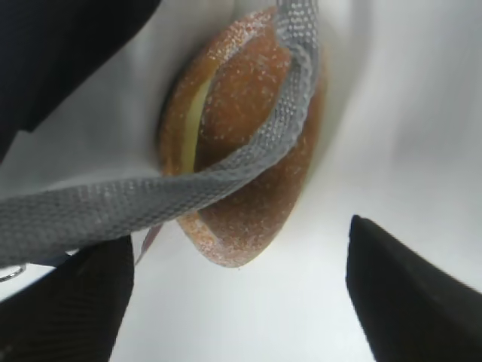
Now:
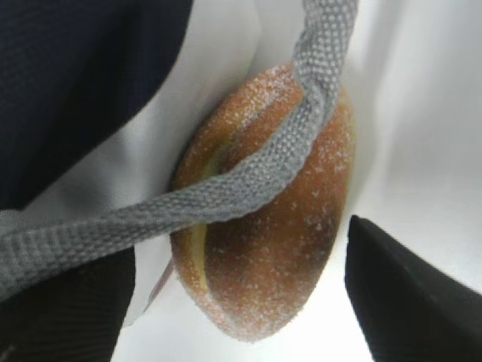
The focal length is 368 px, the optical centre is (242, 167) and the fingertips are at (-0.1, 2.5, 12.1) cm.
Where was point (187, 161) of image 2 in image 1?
[175, 94]
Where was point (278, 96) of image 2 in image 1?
[256, 33]
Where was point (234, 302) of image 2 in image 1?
[222, 218]
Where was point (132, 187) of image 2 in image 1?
[132, 111]
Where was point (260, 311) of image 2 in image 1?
[246, 225]
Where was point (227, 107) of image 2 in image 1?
[210, 46]
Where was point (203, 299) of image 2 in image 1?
[194, 224]
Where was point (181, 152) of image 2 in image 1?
[170, 86]
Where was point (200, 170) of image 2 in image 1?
[189, 101]
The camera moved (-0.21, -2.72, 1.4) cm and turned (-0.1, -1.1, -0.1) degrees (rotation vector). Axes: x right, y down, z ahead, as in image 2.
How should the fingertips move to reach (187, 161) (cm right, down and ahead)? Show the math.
Same point in image 1: (175, 94)
Lens distortion: small
Corrected for the turn = (175, 94) rotated by (0.1, 1.1, 0.1) degrees = (182, 93)
Shift in y = 93 - 161 = -68 px
Pixels from centre = 93 - 167 = -74 px
Depth = (focal length × move down - pixels from centre × move ahead) / shift = (368 × (-2.72) - (-74) × 1.4) / (-68) = (-1000.96 - (-103.6)) / (-68) = -897.36 / (-68) = 13.2 cm
Right of the camera = (x - centre x) × depth / focal length = (187 - 242) × 13.2 / 368 = -2.0 cm
Down from the camera = (y - centre y) × depth / focal length = (161 - 167) × 13.2 / 368 = -0.2 cm
From the fingertips = (right, down, depth) - fingertips = (-2.0, -0.2, 13.2) - (-0.1, 2.5, 12.1) = (-1.9, -2.7, 1.1) cm
If I closed now, would that point be between the fingertips? no
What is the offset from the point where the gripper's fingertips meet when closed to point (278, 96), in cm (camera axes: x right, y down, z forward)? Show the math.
Same point in image 1: (256, 33)
Lens distortion: small
Corrected for the turn = (256, 33) rotated by (0.1, 1.1, 0.1) degrees = (263, 32)
Shift in y = 32 - 96 = -64 px
Pixels from centre = 32 - 167 = -135 px
Depth = (focal length × move down - pixels from centre × move ahead) / shift = (368 × (-2.72) - (-135) × 1.4) / (-64) = (-1000.96 - (-189)) / (-64) = -811.96 / (-64) = 12.7 cm
Right of the camera = (x - centre x) × depth / focal length = (278 - 242) × 12.7 / 368 = 1.2 cm
Down from the camera = (y - centre y) × depth / focal length = (96 - 167) × 12.7 / 368 = -2.5 cm
From the fingertips = (right, down, depth) - fingertips = (1.2, -2.5, 12.7) - (-0.1, 2.5, 12.1) = (1.3, -5.0, 0.6) cm
If I closed now, would that point be between the fingertips? no
